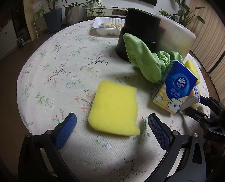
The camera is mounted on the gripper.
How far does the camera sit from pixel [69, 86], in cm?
Around 13.6 cm.
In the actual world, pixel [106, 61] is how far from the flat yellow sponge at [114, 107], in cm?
Around 11.3 cm.
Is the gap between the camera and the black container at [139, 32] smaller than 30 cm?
Yes.
